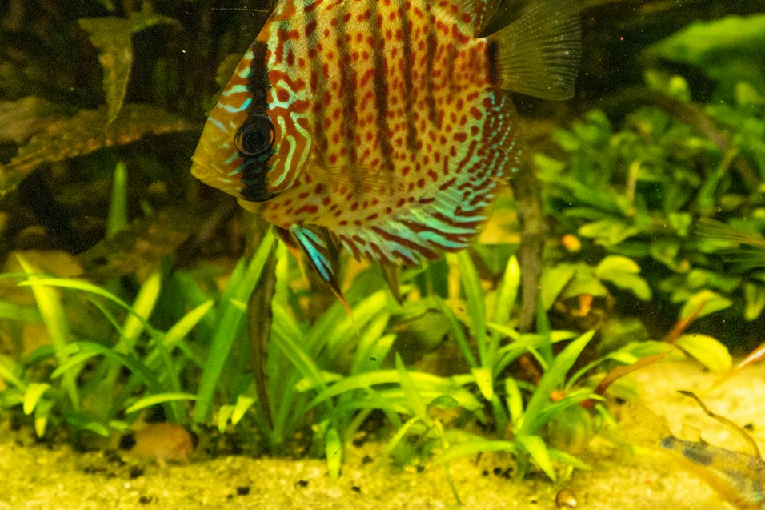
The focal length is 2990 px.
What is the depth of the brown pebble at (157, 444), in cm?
128.5
